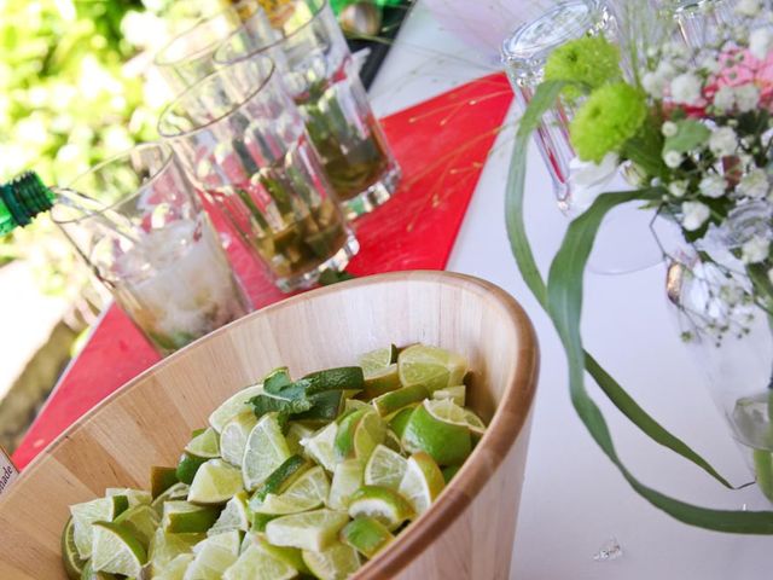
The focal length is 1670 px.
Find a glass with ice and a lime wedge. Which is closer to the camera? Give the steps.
Glass with ice: at (151, 245), depth ≈ 108.4 cm
Lime wedge: at (307, 529), depth ≈ 70.9 cm
Compare the depths: 70.9 < 108.4
Closer: lime wedge
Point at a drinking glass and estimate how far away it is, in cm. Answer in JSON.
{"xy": [260, 170], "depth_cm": 110.2}
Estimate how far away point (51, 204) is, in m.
1.062
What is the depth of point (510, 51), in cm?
97.2
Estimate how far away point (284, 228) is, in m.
1.112
